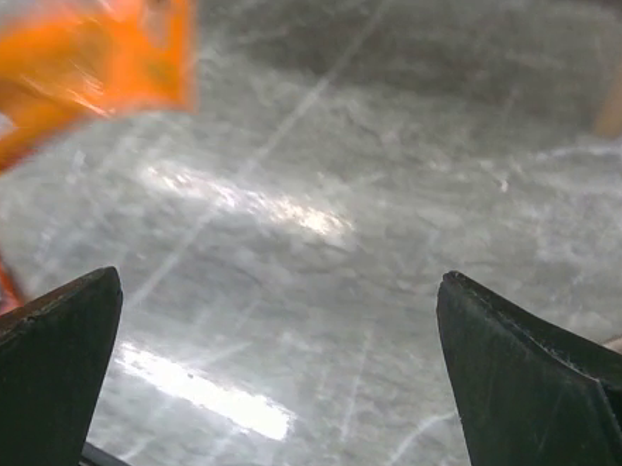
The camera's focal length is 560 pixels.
The z-distance from the camera to the point at (612,161) is 36.7 cm.
The z-distance from the camera to the point at (395,99) is 41.1 cm.
The z-distance from the camera to the point at (422,192) is 39.4 cm.
The z-distance from the camera to the point at (473,117) is 39.5 cm.
The z-distance from the camera to the point at (484,224) is 38.0 cm.
